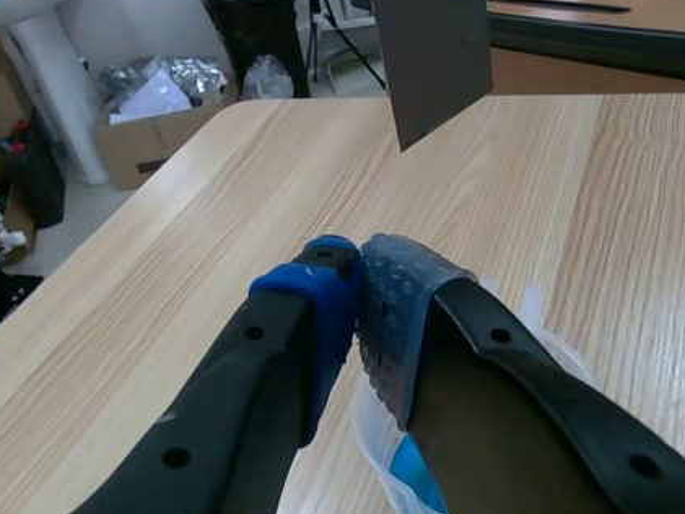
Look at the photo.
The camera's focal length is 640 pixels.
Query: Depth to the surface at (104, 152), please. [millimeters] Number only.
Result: 2245
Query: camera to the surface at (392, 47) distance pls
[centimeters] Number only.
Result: 18.6
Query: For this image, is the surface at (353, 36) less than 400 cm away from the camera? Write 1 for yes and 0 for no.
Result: 1
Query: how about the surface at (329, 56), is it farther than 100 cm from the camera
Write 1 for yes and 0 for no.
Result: 1
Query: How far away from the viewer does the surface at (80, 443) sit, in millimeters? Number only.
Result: 382
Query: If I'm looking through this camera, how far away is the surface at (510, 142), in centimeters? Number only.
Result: 56.2
